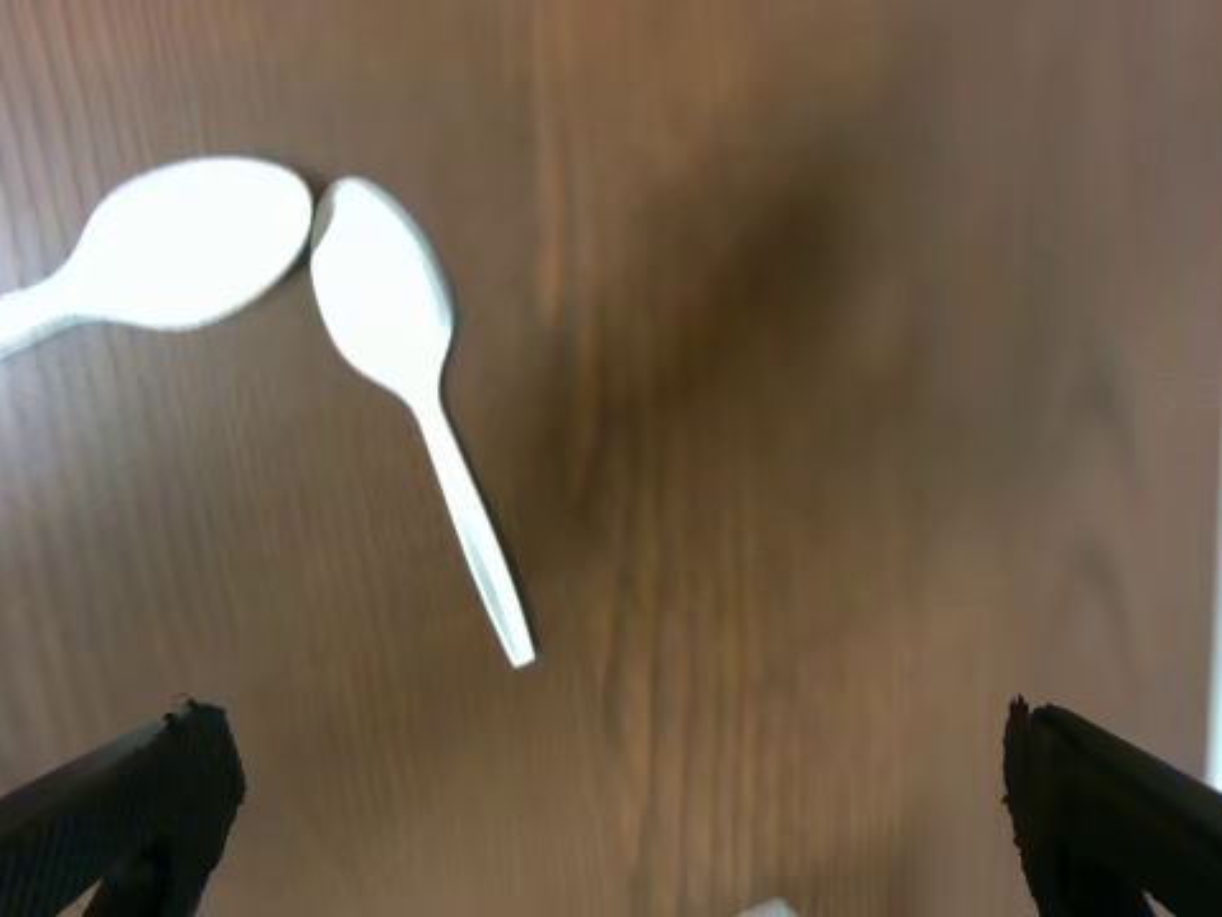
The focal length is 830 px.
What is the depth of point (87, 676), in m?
0.247
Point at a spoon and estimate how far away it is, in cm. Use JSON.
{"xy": [378, 276], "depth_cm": 25.0}
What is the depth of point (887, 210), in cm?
31.4
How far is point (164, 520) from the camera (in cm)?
24.6
